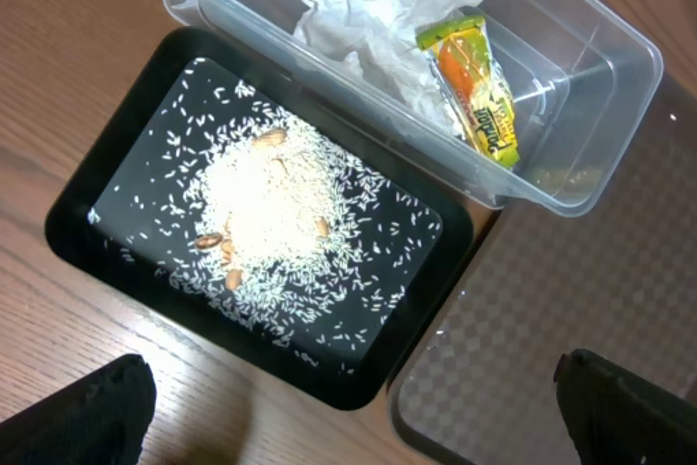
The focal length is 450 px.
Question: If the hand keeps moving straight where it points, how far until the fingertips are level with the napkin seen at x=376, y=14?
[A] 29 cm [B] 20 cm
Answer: A

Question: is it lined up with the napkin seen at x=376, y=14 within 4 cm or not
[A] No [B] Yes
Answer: A

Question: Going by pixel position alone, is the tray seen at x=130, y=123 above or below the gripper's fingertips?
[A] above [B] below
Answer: A

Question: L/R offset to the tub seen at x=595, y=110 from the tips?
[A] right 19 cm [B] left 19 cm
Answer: A

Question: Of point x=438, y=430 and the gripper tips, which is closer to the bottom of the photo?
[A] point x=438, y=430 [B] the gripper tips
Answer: A

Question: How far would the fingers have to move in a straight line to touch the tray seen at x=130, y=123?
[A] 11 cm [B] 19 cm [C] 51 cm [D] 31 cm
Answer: D

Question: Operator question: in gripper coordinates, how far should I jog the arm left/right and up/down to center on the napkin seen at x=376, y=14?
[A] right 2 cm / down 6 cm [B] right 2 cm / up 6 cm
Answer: B

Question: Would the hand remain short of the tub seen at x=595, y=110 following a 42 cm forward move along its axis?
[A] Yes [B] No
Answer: B

